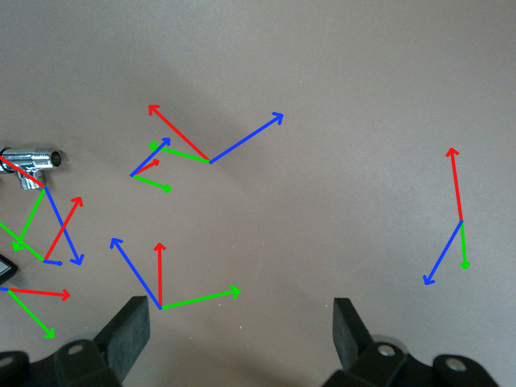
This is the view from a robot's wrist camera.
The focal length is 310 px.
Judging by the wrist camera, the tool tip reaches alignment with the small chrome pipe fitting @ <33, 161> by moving up.
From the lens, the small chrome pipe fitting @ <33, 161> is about 27.9 cm away.
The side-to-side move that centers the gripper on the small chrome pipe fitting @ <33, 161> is 19.5 cm to the left.
